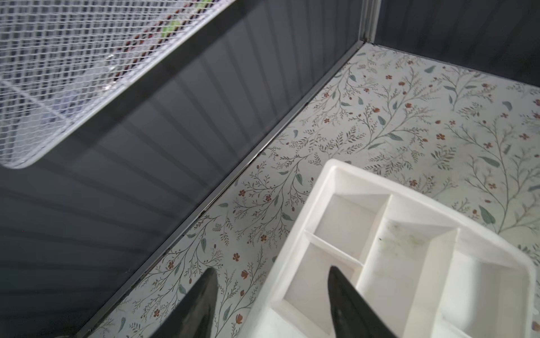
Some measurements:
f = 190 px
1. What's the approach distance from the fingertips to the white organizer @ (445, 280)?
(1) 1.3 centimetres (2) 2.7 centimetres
(2)
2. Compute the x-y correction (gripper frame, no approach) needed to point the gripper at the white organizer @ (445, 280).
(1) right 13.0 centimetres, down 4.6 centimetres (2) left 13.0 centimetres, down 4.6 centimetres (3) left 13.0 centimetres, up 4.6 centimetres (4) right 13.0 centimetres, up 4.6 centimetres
(1)
